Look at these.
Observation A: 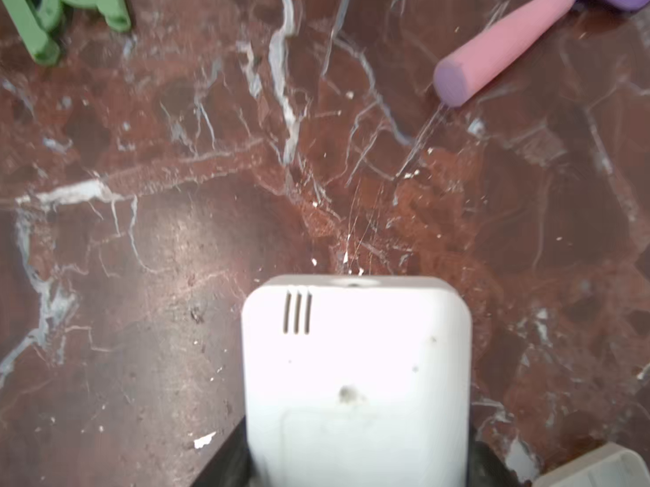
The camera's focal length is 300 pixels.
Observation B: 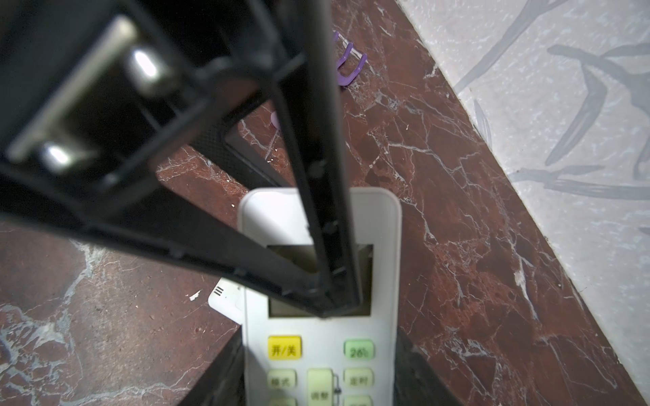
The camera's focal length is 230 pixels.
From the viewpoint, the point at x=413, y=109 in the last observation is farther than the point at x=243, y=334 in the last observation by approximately 0.332m.
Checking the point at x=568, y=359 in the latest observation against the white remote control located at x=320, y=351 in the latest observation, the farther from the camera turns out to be the point at x=568, y=359 in the latest observation.
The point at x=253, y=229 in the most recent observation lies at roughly 0.075m from the camera.
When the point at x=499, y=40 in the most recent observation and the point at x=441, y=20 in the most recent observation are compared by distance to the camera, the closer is the point at x=499, y=40 in the most recent observation.
